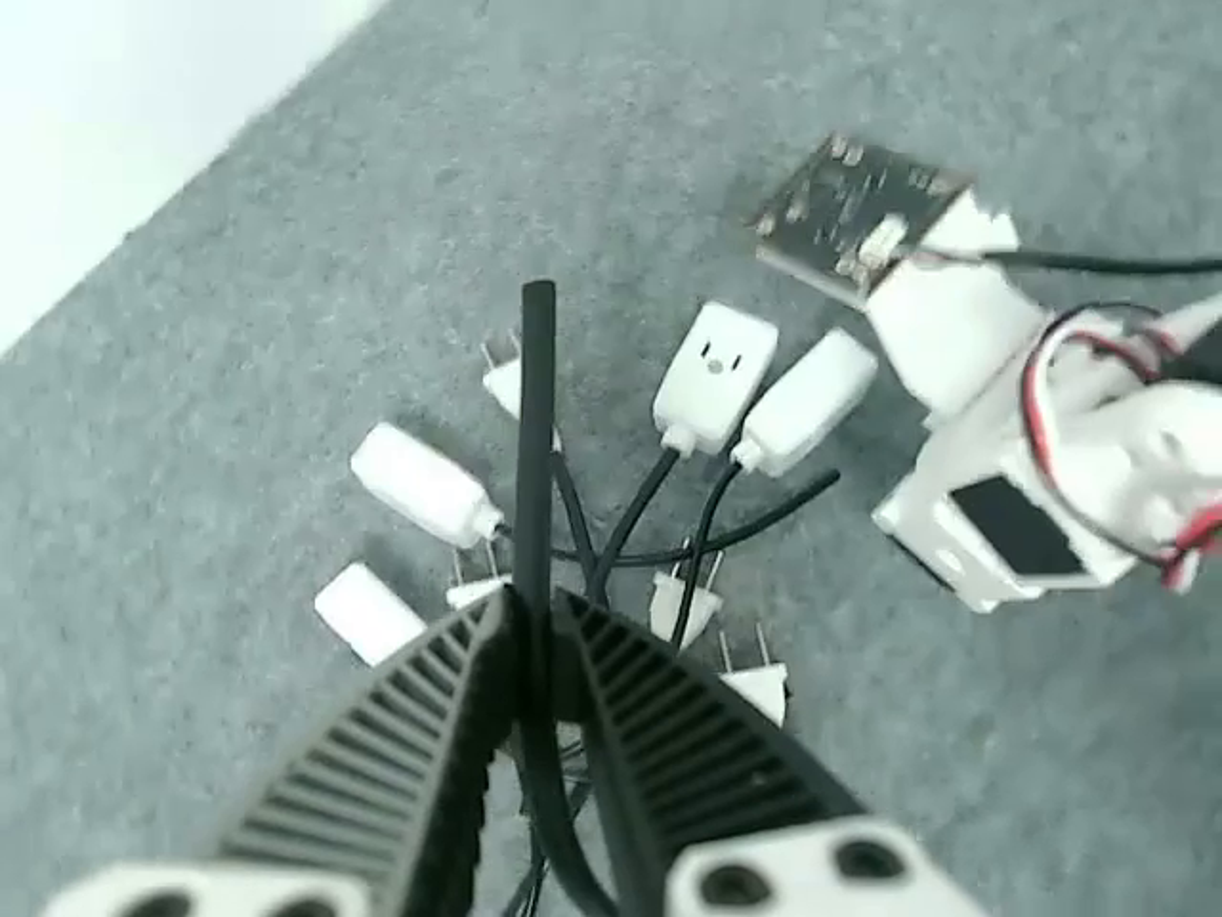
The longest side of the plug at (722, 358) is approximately 5.6 centimetres.
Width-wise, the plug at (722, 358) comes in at 3.2 centimetres.
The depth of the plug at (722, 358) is 31.4 centimetres.
